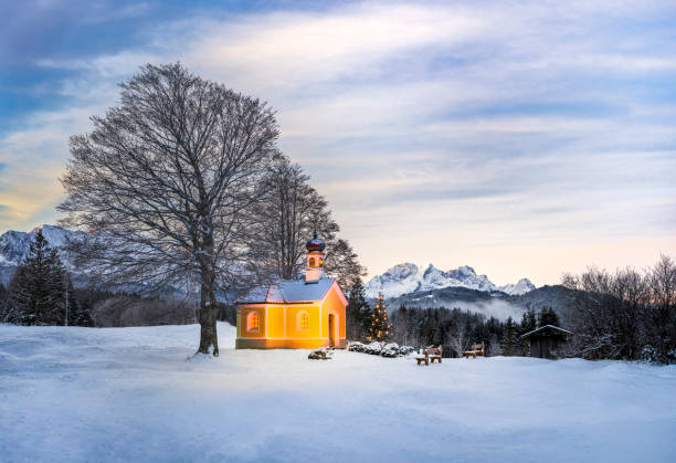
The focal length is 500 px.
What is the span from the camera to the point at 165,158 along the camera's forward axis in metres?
21.1

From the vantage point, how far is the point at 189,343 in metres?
33.8

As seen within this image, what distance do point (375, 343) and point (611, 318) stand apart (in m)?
12.9

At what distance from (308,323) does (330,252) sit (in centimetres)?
871

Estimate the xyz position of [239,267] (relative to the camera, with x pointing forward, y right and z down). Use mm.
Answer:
(21812, -4328, 1596)

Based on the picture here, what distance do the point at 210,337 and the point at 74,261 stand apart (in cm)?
671

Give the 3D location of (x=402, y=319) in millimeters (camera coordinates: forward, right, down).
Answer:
(72938, 9460, 12936)

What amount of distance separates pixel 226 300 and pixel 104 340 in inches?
408

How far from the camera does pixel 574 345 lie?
25.2 meters

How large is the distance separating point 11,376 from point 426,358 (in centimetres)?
1623

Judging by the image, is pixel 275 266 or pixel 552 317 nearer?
pixel 275 266

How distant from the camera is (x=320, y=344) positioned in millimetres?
30641

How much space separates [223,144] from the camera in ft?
71.7

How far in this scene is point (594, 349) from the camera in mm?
23375

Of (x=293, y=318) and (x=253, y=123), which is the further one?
(x=293, y=318)

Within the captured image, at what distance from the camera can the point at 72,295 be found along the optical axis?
50.9 m

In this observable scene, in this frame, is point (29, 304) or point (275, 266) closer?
point (275, 266)

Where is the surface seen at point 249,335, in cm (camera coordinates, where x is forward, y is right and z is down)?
(3106, -554, 647)

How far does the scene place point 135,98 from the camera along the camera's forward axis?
20.8 metres

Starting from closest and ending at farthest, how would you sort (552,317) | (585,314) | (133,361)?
1. (133,361)
2. (585,314)
3. (552,317)

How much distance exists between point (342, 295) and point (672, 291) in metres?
18.9

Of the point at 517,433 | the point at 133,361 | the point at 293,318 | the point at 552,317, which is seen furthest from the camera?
the point at 552,317

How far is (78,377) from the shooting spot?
1549 cm
